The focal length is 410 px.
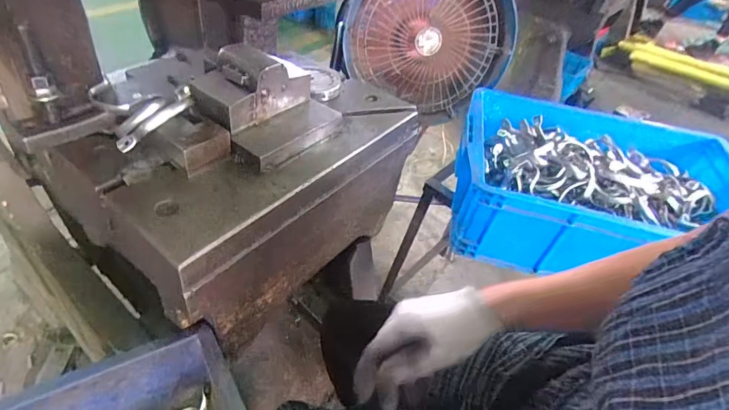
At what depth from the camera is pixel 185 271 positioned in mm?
371

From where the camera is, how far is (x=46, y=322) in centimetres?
101.5

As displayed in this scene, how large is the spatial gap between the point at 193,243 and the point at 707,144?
3.134ft

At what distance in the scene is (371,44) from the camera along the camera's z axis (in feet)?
3.512

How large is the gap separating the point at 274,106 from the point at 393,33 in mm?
684

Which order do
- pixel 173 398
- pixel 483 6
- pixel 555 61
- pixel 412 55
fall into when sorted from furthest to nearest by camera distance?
pixel 555 61 > pixel 412 55 > pixel 483 6 > pixel 173 398

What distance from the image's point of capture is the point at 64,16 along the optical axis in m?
0.442

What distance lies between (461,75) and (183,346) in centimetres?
97.2

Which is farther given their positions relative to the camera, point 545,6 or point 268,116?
point 545,6

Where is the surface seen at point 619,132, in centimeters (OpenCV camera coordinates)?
(50.1, -14.5, 86.0)

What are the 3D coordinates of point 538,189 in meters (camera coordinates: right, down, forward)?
(0.293, -0.028, 0.729)

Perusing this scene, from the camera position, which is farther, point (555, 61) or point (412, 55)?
point (555, 61)

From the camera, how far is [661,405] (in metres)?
0.209

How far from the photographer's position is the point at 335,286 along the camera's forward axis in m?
1.177

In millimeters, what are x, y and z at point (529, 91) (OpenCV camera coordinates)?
(707, -497, 1838)

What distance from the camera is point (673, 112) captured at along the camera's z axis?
2.377m

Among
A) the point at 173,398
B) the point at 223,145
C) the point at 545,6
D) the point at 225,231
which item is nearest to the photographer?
the point at 225,231

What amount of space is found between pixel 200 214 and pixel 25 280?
3.358 ft

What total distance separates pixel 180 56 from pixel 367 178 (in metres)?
0.359

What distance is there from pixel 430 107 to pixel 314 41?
155.6 cm

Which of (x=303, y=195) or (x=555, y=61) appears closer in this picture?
(x=303, y=195)

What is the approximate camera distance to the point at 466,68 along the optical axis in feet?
3.685

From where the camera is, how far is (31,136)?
1.432 feet
